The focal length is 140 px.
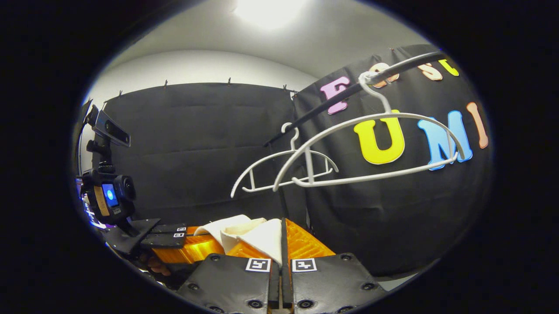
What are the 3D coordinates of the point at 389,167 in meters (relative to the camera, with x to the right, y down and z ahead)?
(0.622, 0.047, 0.624)

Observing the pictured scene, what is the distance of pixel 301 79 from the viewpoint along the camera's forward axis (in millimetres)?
2014

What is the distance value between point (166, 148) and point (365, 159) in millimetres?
1272

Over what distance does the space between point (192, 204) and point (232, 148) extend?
52.6 cm

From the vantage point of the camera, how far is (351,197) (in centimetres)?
81.9

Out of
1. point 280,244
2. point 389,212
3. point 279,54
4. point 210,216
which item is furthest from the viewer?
point 279,54

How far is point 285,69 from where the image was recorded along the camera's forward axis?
185.7 cm

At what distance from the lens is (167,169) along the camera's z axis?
684 mm

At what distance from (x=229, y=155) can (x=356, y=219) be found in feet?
3.330

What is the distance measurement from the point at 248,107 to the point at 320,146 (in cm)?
67.6

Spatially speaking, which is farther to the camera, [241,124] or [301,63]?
[301,63]

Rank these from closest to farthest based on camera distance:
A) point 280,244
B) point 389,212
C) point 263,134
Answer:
point 280,244, point 389,212, point 263,134

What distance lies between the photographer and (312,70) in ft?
6.691

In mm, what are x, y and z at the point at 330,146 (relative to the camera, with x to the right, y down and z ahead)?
(355, -114, 940)

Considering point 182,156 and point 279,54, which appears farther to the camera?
point 279,54

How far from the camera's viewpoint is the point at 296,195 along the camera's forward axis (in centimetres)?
111.9

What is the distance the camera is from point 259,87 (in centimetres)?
112.4

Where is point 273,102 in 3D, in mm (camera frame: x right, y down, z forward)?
(-68, -600, 1177)

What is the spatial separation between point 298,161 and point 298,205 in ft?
1.385

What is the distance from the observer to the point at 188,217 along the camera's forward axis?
0.711 metres

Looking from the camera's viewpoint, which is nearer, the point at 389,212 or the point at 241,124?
the point at 389,212

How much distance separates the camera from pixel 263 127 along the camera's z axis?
1093mm

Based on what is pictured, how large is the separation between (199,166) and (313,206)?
2.993 ft
